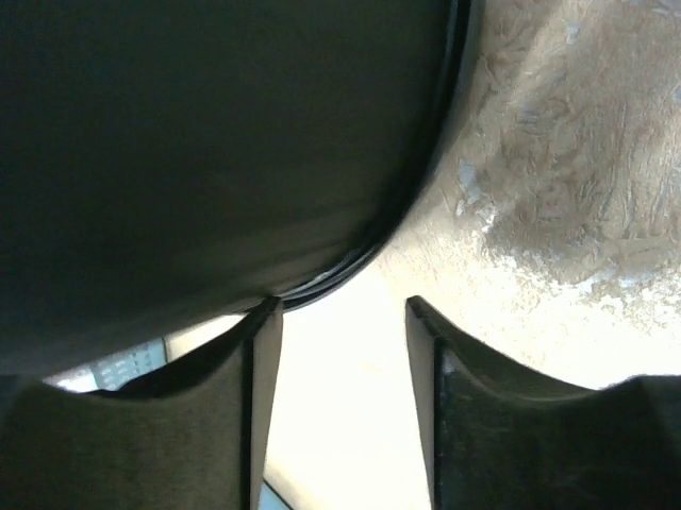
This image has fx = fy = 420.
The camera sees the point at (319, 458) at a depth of 33 cm.
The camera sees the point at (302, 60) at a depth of 9 cm.
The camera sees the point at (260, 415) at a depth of 11 cm.
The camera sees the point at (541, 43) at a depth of 12 cm.
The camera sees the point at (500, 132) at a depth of 14 cm.
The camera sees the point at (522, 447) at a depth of 6 cm.
